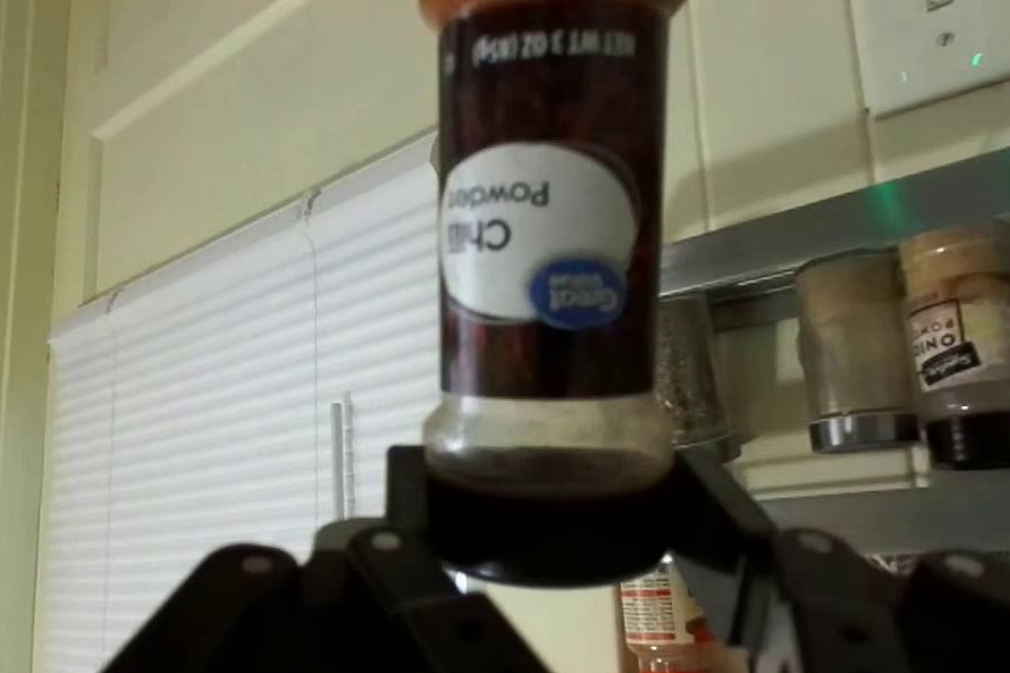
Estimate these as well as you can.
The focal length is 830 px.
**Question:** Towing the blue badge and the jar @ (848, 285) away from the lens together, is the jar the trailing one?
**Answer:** No

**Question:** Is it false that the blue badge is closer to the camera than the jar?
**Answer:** No

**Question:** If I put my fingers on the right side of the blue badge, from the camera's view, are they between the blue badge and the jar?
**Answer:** Yes

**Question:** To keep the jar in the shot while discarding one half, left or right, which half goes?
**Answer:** Left

